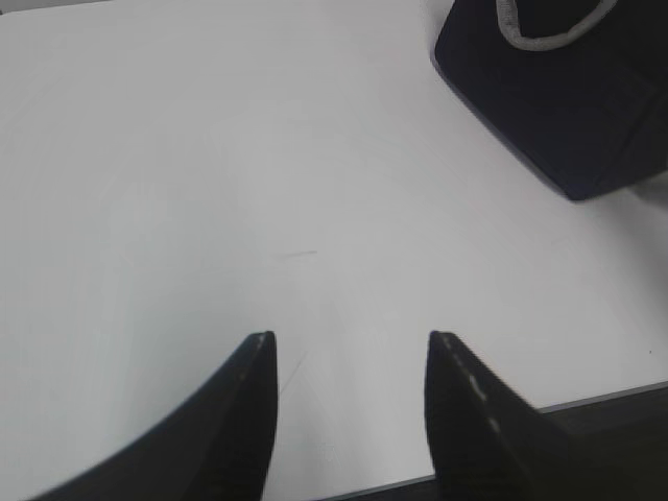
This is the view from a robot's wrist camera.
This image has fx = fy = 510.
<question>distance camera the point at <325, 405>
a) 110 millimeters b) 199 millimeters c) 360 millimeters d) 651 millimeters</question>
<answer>c</answer>
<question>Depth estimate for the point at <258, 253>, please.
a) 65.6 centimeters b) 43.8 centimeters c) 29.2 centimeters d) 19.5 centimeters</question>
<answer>b</answer>
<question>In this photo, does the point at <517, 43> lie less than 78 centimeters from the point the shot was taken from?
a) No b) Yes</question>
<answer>b</answer>
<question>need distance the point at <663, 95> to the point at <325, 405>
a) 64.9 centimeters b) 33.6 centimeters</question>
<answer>b</answer>
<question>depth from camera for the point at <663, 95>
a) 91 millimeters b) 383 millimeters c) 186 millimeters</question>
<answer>b</answer>
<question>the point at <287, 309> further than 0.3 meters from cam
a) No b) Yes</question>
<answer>b</answer>
